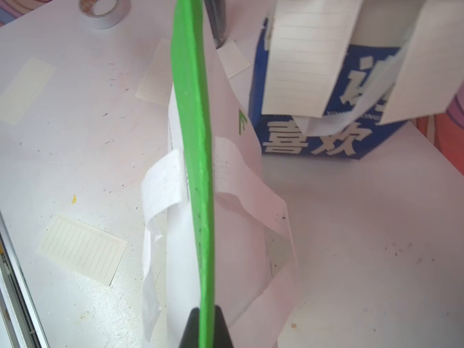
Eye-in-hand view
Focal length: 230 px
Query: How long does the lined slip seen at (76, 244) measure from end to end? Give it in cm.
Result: about 13.7cm
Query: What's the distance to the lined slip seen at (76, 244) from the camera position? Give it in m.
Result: about 0.384m
